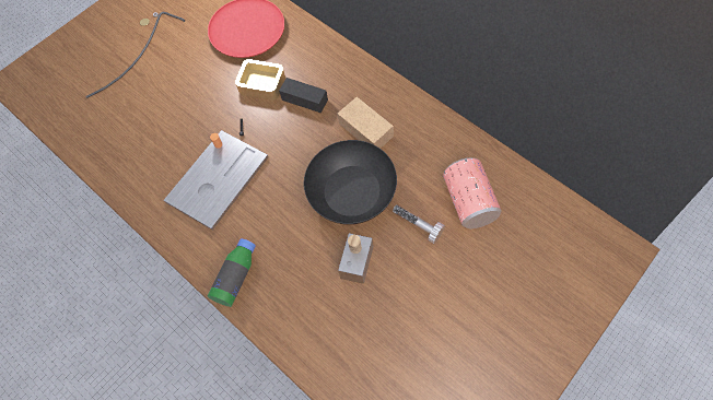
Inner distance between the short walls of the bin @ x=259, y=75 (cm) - 7 centimeters
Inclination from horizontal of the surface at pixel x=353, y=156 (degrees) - 44°
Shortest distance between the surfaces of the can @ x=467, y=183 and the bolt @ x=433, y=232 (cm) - 3 centimeters
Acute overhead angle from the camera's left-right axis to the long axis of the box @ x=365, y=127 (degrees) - 45°
